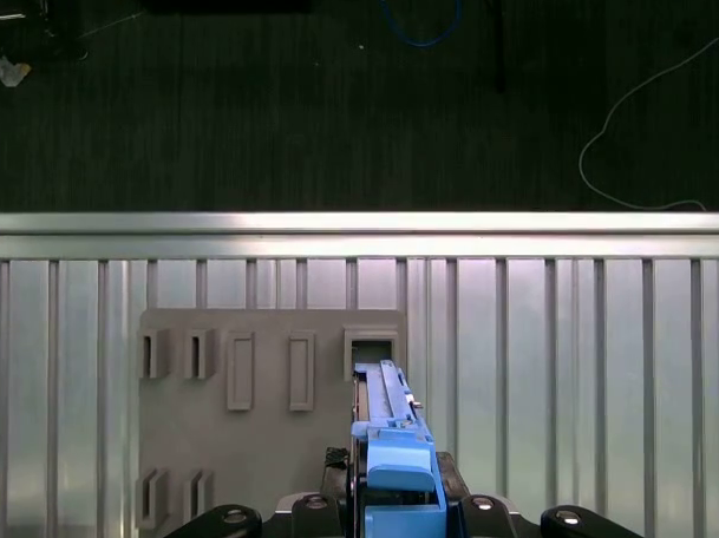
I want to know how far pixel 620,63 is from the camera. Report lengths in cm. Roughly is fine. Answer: 122 cm
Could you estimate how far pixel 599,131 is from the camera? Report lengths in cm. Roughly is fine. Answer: 121 cm
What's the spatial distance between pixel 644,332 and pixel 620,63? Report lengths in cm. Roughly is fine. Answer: 113 cm
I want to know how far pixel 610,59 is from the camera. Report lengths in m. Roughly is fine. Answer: 1.22 m
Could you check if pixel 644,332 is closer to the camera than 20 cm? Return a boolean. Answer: False
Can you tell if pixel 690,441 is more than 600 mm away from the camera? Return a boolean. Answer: False
